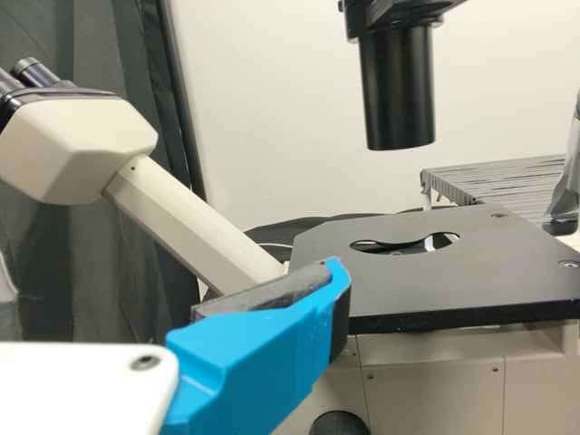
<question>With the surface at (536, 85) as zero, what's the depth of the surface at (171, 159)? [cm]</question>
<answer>21.5</answer>
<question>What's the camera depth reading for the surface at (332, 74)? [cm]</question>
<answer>97.1</answer>
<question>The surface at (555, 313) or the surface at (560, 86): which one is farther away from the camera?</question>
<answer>surface at (560, 86)</answer>
